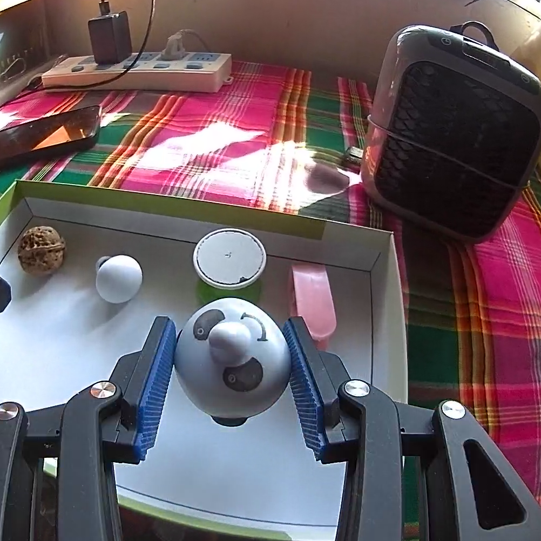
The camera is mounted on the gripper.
Prompt: Gust hitting the walnut on its centre-facing side: would it move left or right in the photo?
Response: left

Prompt: If the wrist camera were aimed at the black phone, which way should it pan to aim at the grey heater, left or right?
Response: right

Prompt: If the grey panda-faced ball drifted to the right in the image, would it gain clearance from the grey heater?
Response: no

Prompt: In a mirror-image copy of the picture, is the grey panda-faced ball farther left than the white knob?
Response: yes

Prompt: Assuming the black phone and the white knob were identical in real size, which would cover more pixels, the black phone or the white knob?
Response: the white knob

Prompt: If a cursor moved straight across the picture from right to left, would it pass the charger before the pink clip?
Response: no

